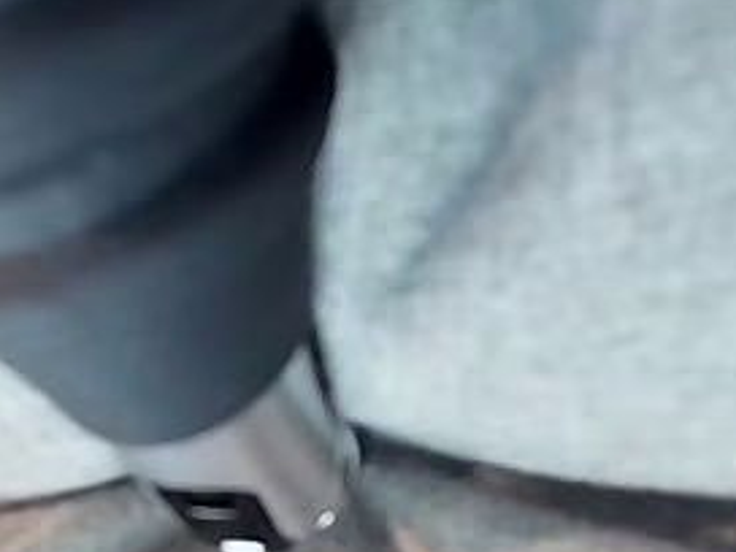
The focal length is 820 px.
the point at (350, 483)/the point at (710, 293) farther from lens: The point at (350, 483).
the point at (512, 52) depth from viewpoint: 3 inches.
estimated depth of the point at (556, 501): 3 inches.
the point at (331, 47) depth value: 3 inches.
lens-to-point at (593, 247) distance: 3 inches.
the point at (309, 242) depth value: 3 inches.
